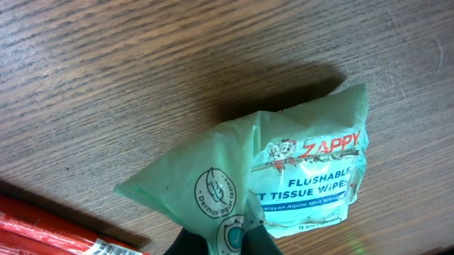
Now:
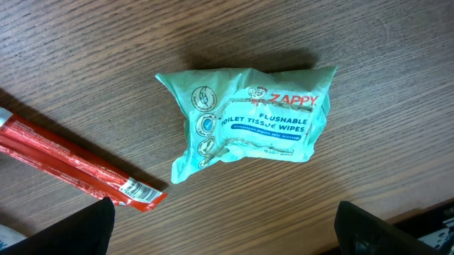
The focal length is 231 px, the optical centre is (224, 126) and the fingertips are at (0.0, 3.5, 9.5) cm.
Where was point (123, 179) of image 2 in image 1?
[87, 243]
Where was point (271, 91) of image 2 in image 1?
[302, 141]
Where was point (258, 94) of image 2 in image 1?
[284, 151]
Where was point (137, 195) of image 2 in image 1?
out of view
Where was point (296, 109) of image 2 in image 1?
[339, 157]
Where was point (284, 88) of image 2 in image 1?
[318, 133]
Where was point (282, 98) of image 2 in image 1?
[319, 148]
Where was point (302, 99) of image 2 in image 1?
[344, 141]
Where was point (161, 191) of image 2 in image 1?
[141, 251]
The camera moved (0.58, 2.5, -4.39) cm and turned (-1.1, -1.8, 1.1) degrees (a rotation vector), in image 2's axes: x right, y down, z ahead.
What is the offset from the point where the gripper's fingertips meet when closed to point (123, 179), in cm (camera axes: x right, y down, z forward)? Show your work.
In image 1: (87, 243)
Lens distortion: small
With the camera's turn undone = (87, 243) rotated by (1.1, 1.8, -1.1) degrees = (100, 238)
Parallax in y = 238 - 179 = 59 px
Pixels from centre = 238 - 126 = 112 px
Depth = (focal length × move down - pixels from centre × move ahead) / parallax = (231 × 2.5 - 112 × (-4.39)) / 59 = (577.5 - (-491.68)) / 59 = 1069.18 / 59 = 18.1 cm
Right of the camera = (x - centre x) × depth / focal length = (123 - 224) × 18.1 / 231 = -7.9 cm
Down from the camera = (y - centre y) × depth / focal length = (179 - 126) × 18.1 / 231 = 4.2 cm
From the fingertips = (right, down, depth) - fingertips = (-7.9, 4.2, 18.1) - (0.0, 3.5, 9.5) = (-7.9, 0.7, 8.6) cm
Between the fingers? no
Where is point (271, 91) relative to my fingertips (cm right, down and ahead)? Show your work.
In image 1: (302, 141)
Lens distortion: small
With the camera's turn undone = (302, 141) rotated by (1.1, 1.8, -1.1) degrees = (310, 135)
Parallax in y = 135 - 91 = 44 px
Pixels from centre = 135 - 126 = 9 px
Depth = (focal length × move down - pixels from centre × move ahead) / parallax = (231 × 2.5 - 9 × (-4.39)) / 44 = (577.5 - (-39.51)) / 44 = 617.01 / 44 = 14.0 cm
Right of the camera = (x - centre x) × depth / focal length = (271 - 224) × 14.0 / 231 = 2.8 cm
Down from the camera = (y - centre y) × depth / focal length = (91 - 126) × 14.0 / 231 = -2.1 cm
From the fingertips = (right, down, depth) - fingertips = (2.8, -2.1, 14.0) - (0.0, 3.5, 9.5) = (2.8, -5.6, 4.5) cm
Between the fingers? no
